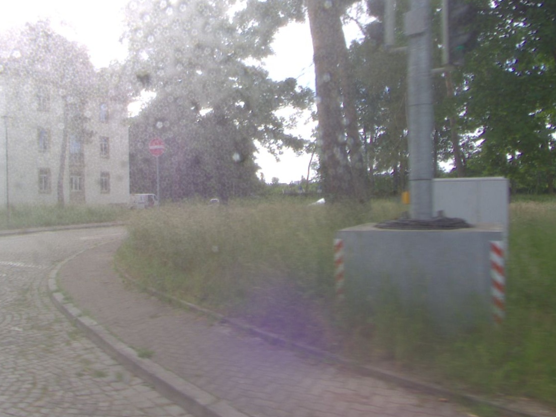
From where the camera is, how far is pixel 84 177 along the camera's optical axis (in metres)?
46.3

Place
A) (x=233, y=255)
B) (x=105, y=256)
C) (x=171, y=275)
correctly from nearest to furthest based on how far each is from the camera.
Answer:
(x=233, y=255), (x=171, y=275), (x=105, y=256)

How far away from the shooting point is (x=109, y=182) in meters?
50.0

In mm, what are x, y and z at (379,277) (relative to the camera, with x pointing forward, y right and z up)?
(4763, 915, -608)

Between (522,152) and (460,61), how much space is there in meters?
12.9

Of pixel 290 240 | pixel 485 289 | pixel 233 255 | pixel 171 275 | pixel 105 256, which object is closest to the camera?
pixel 485 289

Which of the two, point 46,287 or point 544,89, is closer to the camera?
point 46,287

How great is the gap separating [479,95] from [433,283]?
12.5 metres

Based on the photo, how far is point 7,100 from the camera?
37595mm

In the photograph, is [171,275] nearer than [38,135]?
Yes

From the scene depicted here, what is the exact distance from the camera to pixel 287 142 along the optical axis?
22.1 meters

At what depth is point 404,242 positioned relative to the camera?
4719 millimetres

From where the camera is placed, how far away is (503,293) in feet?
14.5

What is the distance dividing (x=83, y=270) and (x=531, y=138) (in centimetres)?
1316

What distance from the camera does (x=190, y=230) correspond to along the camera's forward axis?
8046 mm

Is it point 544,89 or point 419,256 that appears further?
point 544,89

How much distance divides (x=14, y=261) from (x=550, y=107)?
17.3 meters

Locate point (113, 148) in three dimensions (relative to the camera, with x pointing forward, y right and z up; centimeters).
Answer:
(5052, -1747, 608)

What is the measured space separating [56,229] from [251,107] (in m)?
12.4

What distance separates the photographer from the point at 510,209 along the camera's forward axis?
22.7 feet

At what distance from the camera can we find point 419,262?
184 inches

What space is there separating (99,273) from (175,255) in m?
2.69

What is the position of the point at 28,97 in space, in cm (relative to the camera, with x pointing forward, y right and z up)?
(3965, -2140, 925)
